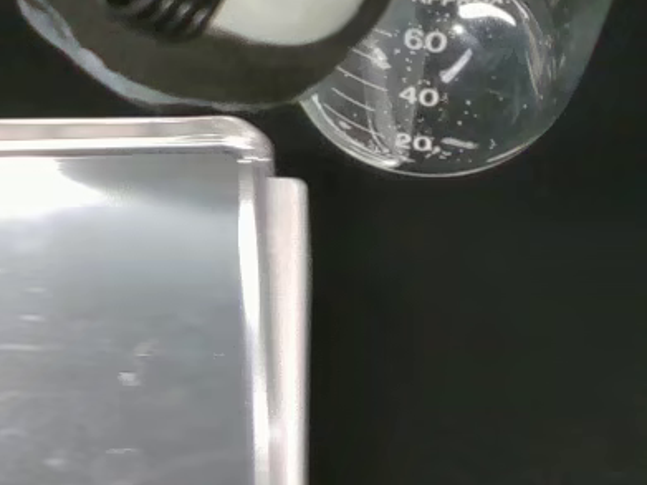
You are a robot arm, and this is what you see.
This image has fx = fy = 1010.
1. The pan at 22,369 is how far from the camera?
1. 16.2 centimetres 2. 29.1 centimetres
2.
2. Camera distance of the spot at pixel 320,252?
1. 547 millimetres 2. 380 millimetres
2.
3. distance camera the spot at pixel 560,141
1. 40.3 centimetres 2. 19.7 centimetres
1.
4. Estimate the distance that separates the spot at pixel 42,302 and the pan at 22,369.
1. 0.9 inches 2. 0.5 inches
1.
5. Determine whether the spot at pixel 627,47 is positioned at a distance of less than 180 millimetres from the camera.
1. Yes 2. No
2.
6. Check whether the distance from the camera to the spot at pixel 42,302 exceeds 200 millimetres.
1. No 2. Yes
2.
